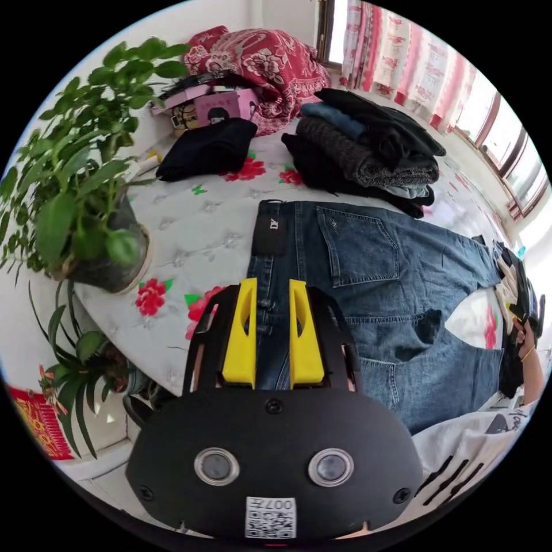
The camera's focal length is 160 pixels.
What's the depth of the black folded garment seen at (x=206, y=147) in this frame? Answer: 31.0 centimeters.
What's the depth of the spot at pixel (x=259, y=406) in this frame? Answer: 4.6 centimeters.
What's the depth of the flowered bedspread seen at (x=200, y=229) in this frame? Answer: 32.8 centimeters.
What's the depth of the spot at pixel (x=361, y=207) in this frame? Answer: 36.6 centimeters.
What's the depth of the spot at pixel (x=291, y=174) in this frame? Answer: 39.9 centimeters.
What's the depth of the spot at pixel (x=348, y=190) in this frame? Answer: 36.9 centimeters.
